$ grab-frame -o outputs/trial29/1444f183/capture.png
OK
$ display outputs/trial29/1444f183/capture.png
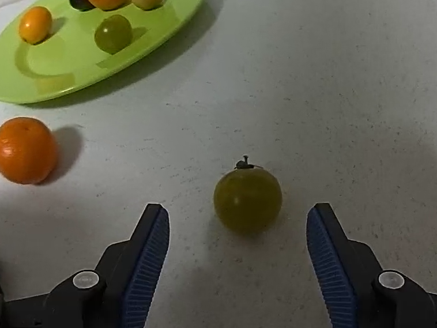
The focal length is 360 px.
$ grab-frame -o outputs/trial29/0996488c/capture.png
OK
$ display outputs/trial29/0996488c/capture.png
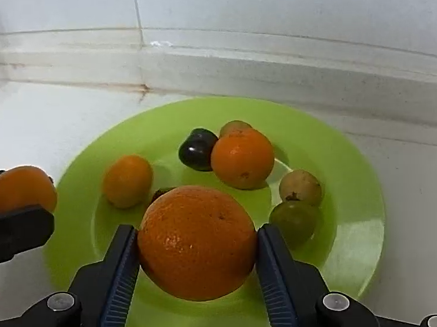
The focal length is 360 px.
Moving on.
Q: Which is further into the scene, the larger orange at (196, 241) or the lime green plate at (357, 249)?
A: I think the lime green plate.
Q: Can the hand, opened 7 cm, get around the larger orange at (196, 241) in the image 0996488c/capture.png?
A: yes
